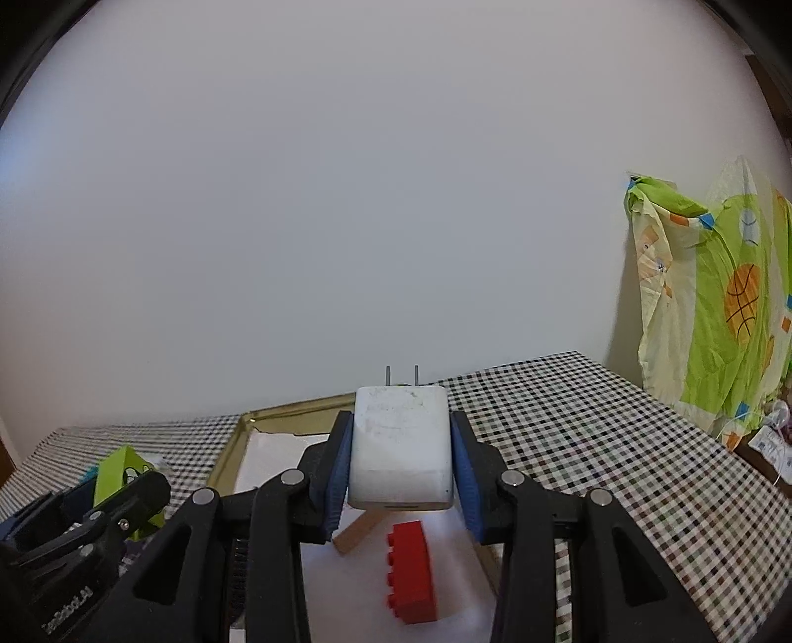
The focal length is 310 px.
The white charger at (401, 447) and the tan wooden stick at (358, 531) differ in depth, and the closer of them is the white charger.
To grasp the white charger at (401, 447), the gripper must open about 3.5 cm.
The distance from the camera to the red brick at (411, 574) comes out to 13.1 cm.
